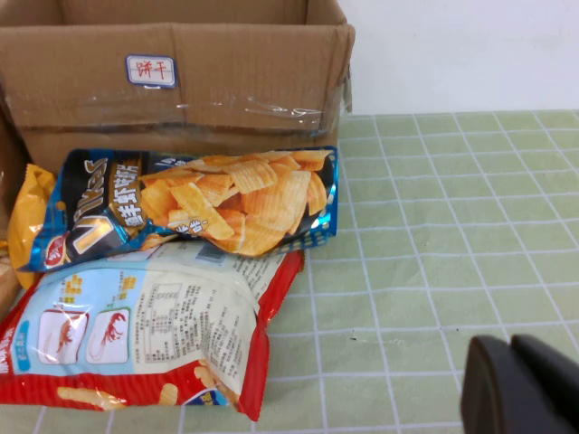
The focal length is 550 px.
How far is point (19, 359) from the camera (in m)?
0.357
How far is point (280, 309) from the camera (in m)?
0.450
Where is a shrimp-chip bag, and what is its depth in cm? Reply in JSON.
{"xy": [161, 325], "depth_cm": 35.4}
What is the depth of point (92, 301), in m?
0.369
